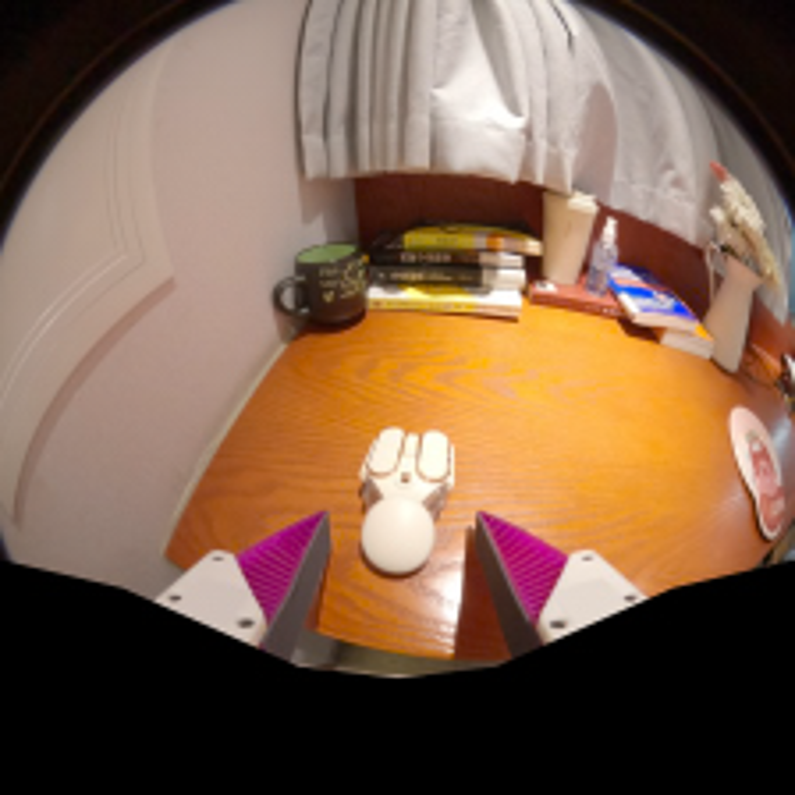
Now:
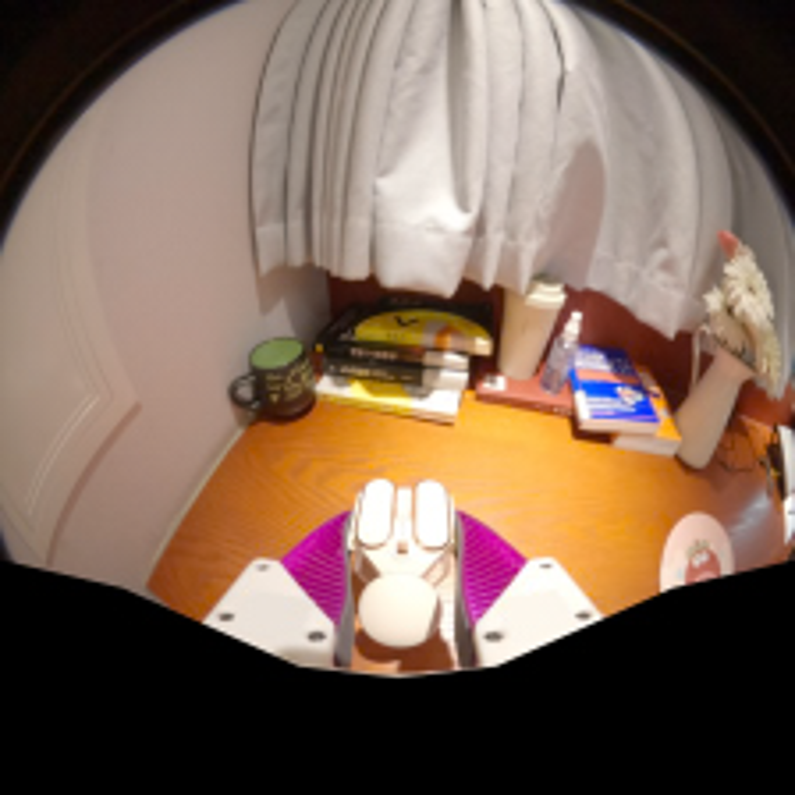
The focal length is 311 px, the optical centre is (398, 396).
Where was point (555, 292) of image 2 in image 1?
[590, 201]
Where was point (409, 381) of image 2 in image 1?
[467, 281]
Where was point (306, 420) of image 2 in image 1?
[361, 327]
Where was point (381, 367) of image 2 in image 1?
[436, 269]
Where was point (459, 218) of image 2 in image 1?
[513, 120]
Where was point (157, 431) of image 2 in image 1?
[192, 323]
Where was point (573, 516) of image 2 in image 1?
[652, 396]
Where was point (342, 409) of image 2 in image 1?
[399, 313]
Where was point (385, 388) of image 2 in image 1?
[442, 290]
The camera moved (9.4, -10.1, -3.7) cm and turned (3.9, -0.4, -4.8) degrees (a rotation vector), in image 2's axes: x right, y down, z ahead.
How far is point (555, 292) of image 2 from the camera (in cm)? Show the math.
Match in image 1: (590, 201)
Lens distortion: too large to triangulate
Depth ≈ 37.5 cm
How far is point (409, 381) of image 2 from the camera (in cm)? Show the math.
Match in image 1: (467, 281)
Lens distortion: too large to triangulate
Depth ≈ 44.8 cm
